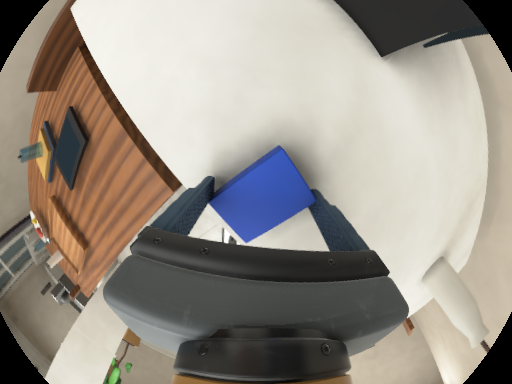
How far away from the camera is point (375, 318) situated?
0.039m

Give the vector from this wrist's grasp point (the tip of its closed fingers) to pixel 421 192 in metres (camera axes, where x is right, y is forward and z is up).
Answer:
(0.302, 0.003, -0.002)

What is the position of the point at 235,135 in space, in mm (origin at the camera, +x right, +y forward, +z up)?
(-24, 195, 67)

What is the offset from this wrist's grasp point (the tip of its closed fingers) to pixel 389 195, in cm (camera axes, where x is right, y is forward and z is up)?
(20.8, 0.8, -0.6)

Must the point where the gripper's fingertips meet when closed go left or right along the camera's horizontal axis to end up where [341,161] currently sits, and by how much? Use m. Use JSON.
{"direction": "right", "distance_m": 0.104}

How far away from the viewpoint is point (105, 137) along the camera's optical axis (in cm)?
31.5

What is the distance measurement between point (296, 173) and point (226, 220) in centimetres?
9.3

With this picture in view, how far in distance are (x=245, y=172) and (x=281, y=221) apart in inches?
2.67

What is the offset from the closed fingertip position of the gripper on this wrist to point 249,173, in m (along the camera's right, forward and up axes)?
(-0.014, -0.039, 0.018)

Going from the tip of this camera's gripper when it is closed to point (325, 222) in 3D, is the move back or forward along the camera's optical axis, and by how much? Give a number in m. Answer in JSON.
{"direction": "back", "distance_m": 0.059}

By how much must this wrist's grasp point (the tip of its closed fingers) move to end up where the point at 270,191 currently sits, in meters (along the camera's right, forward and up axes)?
(0.007, -0.032, 0.000)

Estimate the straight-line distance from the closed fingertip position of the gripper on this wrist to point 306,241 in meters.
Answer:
0.113

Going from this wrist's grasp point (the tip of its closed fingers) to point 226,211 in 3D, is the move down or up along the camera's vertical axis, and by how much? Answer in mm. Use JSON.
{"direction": "down", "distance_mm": 22}

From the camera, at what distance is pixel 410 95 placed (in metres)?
0.154

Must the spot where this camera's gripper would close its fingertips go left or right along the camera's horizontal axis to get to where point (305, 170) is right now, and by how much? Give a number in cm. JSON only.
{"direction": "right", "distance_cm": 5.5}

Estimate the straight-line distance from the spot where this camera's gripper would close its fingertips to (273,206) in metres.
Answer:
0.033

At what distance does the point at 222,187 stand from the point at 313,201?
105 millimetres

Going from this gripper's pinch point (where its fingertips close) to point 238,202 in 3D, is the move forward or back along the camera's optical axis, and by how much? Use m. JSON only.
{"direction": "back", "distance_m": 0.026}

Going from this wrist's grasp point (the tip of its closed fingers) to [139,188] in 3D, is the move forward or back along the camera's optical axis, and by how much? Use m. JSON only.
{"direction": "forward", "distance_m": 0.159}

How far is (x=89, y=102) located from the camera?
272 millimetres
